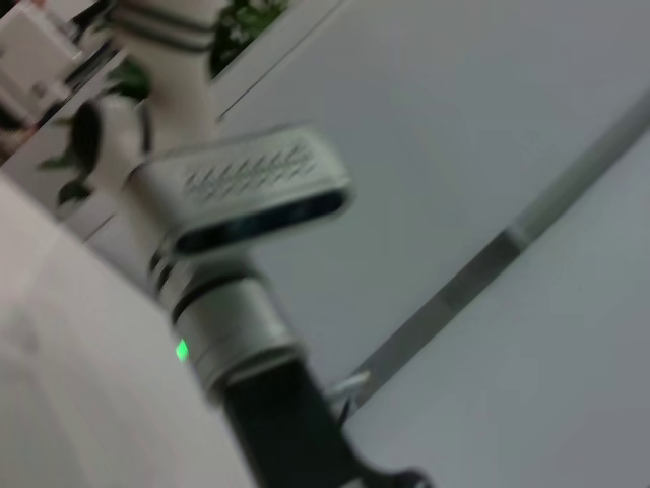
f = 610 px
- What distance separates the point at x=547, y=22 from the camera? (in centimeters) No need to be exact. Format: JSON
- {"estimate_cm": 75}
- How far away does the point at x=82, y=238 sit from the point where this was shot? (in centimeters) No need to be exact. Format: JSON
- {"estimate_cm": 63}
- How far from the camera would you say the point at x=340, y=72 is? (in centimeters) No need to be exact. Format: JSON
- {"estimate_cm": 69}
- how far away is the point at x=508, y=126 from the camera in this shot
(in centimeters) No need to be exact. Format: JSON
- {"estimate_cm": 77}
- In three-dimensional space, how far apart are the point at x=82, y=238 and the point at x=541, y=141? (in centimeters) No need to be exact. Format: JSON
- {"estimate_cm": 56}
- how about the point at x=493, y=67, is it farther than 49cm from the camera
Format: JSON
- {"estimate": true}
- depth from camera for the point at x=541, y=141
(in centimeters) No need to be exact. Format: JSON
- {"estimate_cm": 79}
